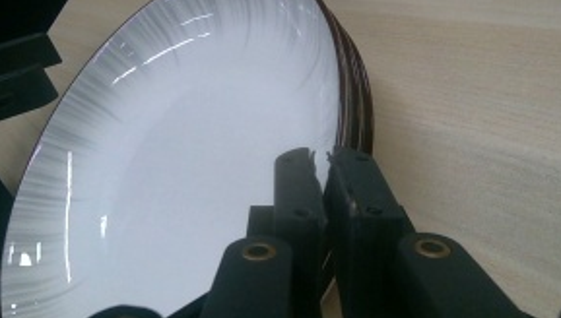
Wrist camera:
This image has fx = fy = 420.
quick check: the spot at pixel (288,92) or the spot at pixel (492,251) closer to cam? The spot at pixel (492,251)
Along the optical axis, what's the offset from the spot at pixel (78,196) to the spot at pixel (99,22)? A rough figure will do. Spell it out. One hundred forty-two millimetres
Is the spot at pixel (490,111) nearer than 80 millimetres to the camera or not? No
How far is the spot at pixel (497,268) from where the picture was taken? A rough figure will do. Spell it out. One hundred twenty-nine millimetres
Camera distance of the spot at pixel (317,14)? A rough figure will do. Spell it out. One hundred sixty-two millimetres
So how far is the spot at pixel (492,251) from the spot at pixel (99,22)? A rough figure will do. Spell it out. Three hundred sixty millimetres
